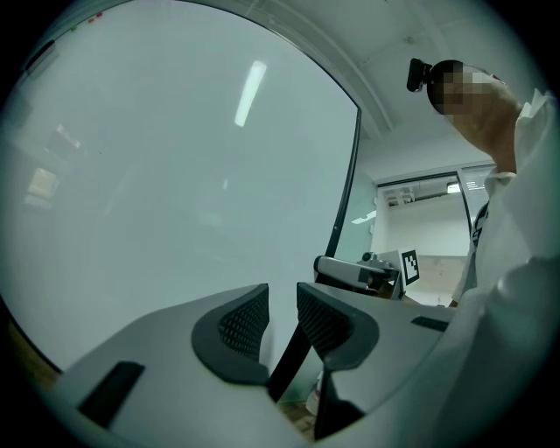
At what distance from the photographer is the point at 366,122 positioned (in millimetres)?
1387

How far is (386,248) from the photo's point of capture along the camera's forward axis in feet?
7.214

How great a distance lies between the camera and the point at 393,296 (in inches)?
5.47

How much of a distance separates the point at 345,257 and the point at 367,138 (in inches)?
72.23

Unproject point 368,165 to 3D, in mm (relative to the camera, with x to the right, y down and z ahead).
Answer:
(1090, -694, 1413)

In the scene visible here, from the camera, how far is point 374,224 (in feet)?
3.593

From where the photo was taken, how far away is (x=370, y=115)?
129.8 centimetres

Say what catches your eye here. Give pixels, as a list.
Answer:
- board [158, 176]

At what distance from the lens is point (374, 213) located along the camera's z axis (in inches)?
43.70

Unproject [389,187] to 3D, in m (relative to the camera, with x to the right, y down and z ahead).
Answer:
(1.191, -0.368, 1.199)

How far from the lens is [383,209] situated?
2.116m

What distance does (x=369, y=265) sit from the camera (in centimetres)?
19.8
